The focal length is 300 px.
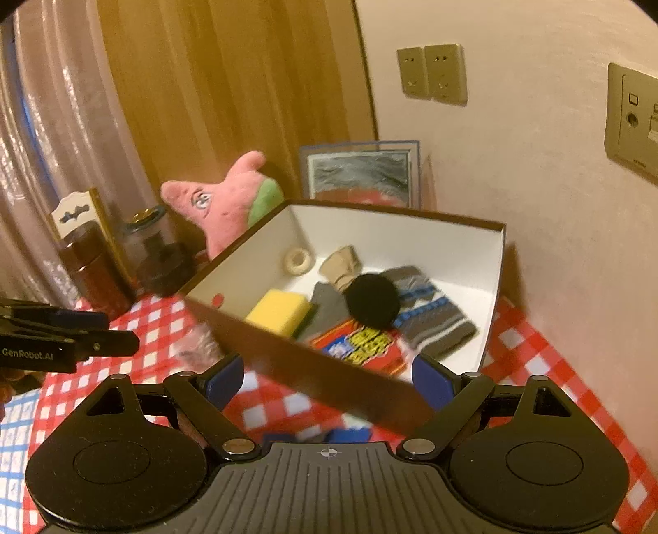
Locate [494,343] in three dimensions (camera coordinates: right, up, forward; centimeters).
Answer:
(20.5, -7.2, 33.8)

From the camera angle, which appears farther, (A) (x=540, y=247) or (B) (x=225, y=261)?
(B) (x=225, y=261)

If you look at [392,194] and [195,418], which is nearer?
[195,418]

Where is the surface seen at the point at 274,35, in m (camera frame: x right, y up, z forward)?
(-0.102, 0.475, 0.436)

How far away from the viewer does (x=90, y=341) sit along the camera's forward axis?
6.11 inches

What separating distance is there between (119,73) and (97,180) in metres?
0.98

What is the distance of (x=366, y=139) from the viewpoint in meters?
0.62

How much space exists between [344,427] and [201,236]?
1.672 ft

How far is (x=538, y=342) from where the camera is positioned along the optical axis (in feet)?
1.04

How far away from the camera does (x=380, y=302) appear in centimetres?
37.6

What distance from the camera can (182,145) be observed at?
51.0cm

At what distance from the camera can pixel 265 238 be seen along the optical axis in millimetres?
461

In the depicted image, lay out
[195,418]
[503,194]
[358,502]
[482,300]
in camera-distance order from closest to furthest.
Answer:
[358,502], [195,418], [503,194], [482,300]

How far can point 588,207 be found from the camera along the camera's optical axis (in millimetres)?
214

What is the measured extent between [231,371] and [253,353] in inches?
8.87

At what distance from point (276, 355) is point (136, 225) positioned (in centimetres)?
39.0

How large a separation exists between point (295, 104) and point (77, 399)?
2.260 feet

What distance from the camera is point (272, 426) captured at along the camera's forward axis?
0.32 m

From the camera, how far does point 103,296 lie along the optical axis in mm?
497

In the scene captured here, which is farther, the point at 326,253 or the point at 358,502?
the point at 326,253

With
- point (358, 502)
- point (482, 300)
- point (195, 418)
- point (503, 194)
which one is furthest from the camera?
point (482, 300)

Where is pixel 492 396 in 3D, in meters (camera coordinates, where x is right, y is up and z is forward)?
(0.050, -0.034, 0.080)

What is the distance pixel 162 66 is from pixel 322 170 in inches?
15.02
